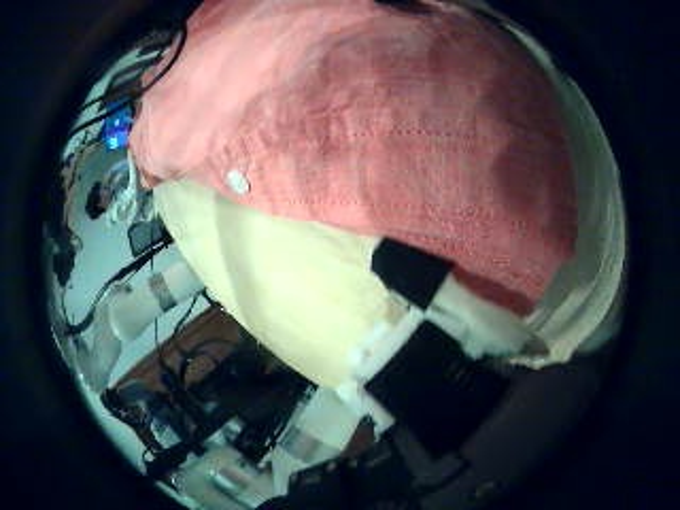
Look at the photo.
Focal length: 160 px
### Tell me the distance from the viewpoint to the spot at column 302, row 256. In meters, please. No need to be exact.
About 0.09 meters

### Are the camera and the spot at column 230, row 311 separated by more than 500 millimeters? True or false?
False

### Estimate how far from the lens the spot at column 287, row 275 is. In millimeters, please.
About 109 millimeters

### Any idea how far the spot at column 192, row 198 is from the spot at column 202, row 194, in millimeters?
About 44 millimeters

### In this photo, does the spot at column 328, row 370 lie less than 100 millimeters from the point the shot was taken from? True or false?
False

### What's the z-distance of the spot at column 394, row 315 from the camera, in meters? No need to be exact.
About 0.08 meters

